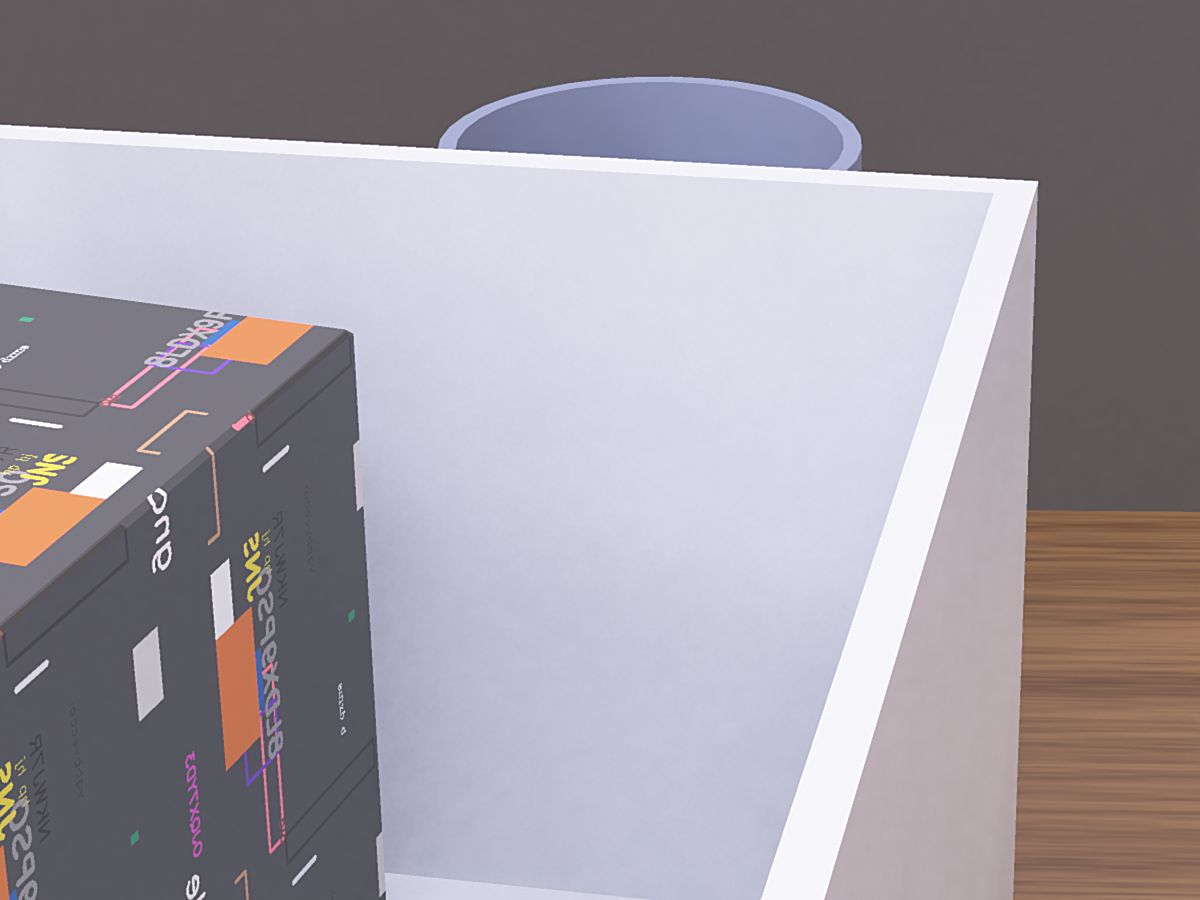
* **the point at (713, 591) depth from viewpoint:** 48.0cm
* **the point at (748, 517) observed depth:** 47.4cm
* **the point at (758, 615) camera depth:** 48.0cm
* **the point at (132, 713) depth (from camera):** 39.3cm
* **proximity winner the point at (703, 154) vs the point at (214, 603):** the point at (214, 603)
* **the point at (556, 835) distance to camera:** 50.4cm
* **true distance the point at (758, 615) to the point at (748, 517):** 1.6cm
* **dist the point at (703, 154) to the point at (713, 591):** 13.7cm
